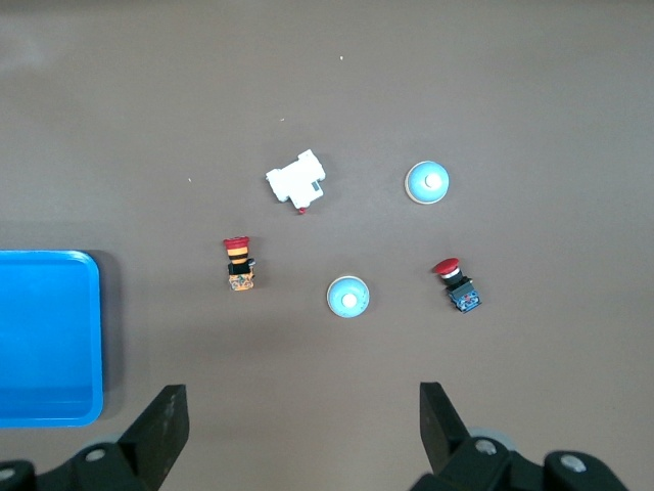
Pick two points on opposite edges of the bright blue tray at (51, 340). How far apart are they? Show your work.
Physical size ≈ 25.9 cm
Opposite edges: (51, 252), (51, 426)
Size in the image = 426 − 252 = 174 px
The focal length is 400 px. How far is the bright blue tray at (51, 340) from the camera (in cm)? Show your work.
Distance = focal length × physical size / size in the image = 400 × 25.9 / 174 = 59.5 cm
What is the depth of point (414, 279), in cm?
60.9
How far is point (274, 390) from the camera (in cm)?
61.6
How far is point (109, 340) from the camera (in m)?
0.607
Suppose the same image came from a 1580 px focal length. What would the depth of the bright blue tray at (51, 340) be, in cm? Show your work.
Distance = focal length × physical size / size in the image = 1580 × 25.9 / 174 = 235.2 cm
